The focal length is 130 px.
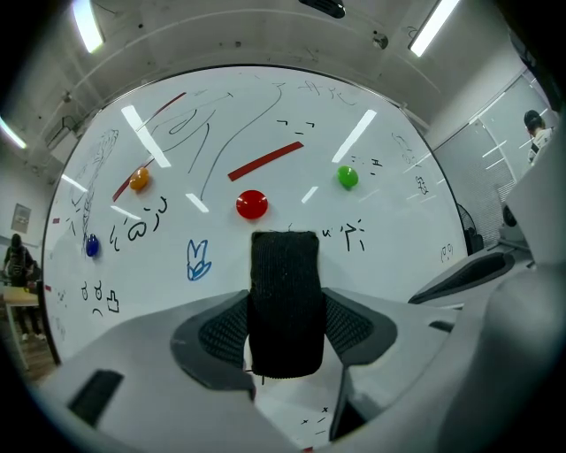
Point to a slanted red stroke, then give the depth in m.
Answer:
(265, 162), 0.145 m

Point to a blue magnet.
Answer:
[91, 247]

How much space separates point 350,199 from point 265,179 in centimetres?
10.5

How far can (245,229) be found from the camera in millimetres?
122

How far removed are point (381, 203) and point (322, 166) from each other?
0.099 metres

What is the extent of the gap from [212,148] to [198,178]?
46mm

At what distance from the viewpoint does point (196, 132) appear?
14.2 centimetres

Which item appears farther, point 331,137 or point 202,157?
point 331,137

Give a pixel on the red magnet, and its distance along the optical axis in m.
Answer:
(252, 205), 0.121 m

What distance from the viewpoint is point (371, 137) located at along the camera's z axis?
8.19 inches

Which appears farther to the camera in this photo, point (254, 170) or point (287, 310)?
point (254, 170)

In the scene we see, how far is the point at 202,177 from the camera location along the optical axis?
0.419ft

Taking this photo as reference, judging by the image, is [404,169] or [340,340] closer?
[340,340]

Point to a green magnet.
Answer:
(347, 177)

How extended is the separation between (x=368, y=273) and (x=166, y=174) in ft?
0.852

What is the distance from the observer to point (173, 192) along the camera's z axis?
118 mm

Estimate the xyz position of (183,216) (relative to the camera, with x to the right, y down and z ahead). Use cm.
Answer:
(-10.0, -1.0, 11.4)

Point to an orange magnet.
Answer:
(139, 180)

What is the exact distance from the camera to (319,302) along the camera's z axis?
0.282ft

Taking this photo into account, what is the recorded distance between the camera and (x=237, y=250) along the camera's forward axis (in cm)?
11.6

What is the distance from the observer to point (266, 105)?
0.585 feet

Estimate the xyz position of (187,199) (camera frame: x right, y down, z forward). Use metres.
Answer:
(-0.100, -0.027, 0.119)
